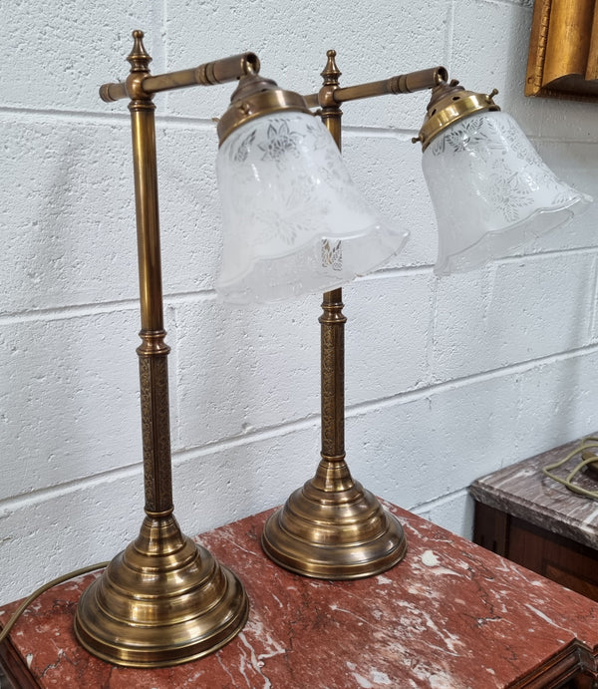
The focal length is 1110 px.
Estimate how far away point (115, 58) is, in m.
1.104
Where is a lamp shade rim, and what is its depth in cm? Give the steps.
Pixel: (317, 281)
Edge pixels: (219, 297), (407, 239)
Apparent size = sqrt((407 - 219)**2 + (297 - 239)**2) = 197 px
Real size ~ 15.2 cm
Depth = focal length * real size / apparent size = 1110 * 15.2 / 197 = 85.6 cm
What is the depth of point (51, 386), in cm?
112.7
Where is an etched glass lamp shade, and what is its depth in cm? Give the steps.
Pixel: (290, 206)
Edge pixels: (250, 77), (318, 290)
Apparent size = sqrt((318 - 250)**2 + (290 - 77)**2) = 224 px
Real size ~ 16.7 cm
Depth = focal length * real size / apparent size = 1110 * 16.7 / 224 = 82.8 cm
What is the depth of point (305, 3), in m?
1.251
